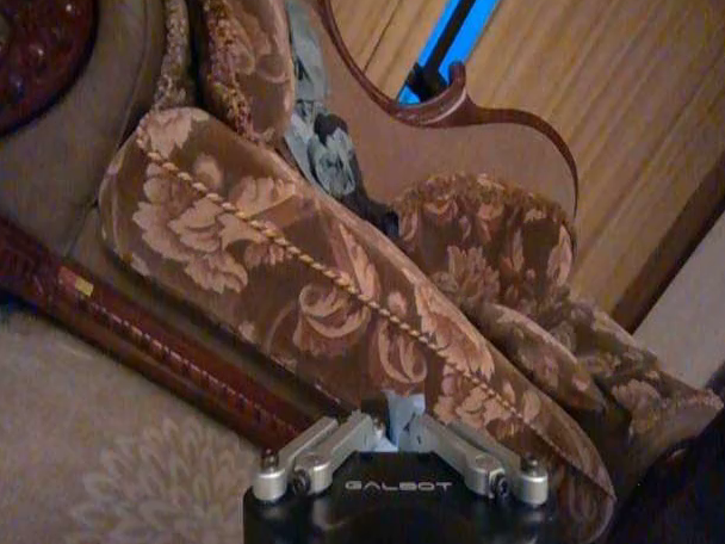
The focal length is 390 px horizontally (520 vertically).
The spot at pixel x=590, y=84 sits 2.294 m from the camera.
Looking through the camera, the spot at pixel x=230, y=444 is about 0.888 m away.
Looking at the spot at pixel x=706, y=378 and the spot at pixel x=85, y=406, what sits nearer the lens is the spot at pixel x=85, y=406.
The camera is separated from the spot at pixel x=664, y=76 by 2.335 m.
